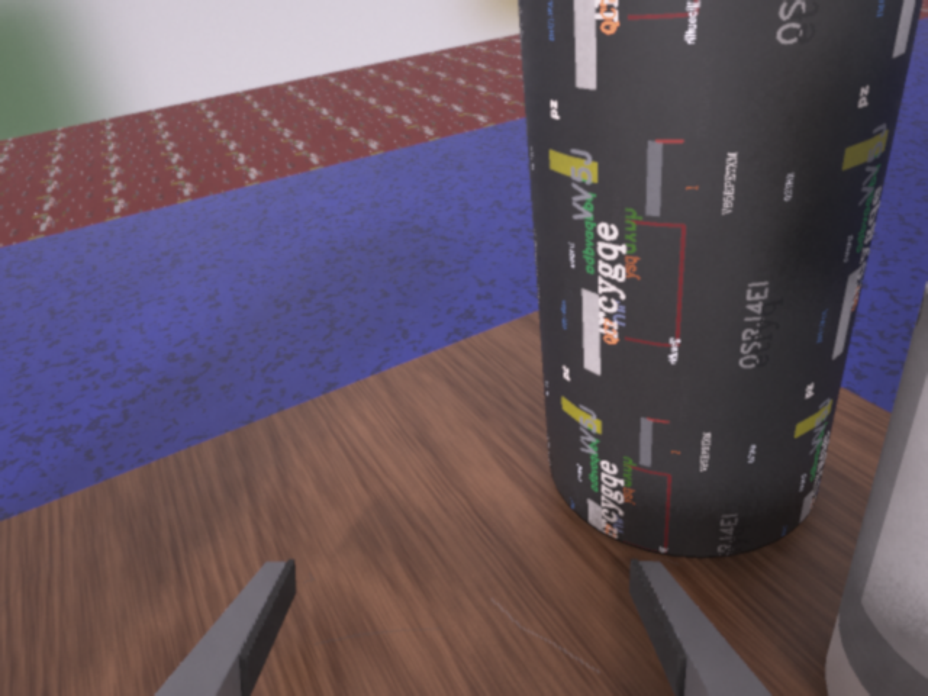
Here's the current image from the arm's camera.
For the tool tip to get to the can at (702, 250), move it 4 centimetres to the right, 7 centimetres up and 3 centimetres back.
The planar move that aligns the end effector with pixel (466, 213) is 0 centimetres to the right and 8 centimetres up.
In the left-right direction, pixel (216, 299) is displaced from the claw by 11 centimetres to the left.
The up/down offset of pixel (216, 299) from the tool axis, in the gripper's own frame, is 4 centimetres up.
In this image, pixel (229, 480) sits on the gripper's left.
